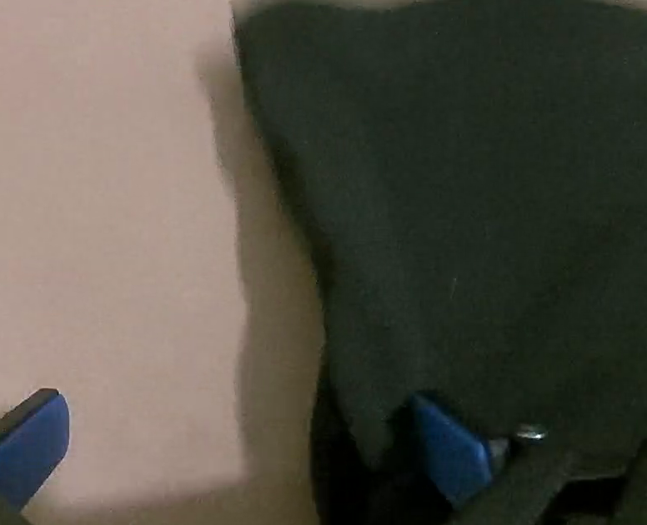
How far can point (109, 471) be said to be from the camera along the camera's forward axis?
0.174 meters

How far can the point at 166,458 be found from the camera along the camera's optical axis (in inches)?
6.93

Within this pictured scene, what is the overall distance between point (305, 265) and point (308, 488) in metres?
0.075

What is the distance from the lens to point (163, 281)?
0.209 m

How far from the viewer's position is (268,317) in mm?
199

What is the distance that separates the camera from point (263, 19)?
0.781 feet

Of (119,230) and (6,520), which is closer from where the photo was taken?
(6,520)

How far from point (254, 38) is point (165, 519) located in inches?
7.03

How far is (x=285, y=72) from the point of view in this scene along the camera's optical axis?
0.223m

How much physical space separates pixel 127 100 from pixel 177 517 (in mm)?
179

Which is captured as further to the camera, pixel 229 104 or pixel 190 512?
pixel 229 104

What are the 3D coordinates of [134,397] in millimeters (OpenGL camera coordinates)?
(-59, -43, -187)

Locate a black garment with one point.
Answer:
(557, 206)

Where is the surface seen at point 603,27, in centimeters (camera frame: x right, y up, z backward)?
(12.6, 10.1, -23.7)

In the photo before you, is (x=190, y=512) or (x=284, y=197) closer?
(x=190, y=512)

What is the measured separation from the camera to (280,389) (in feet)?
0.611

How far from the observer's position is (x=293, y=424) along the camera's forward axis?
0.180 meters

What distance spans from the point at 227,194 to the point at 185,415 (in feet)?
0.278
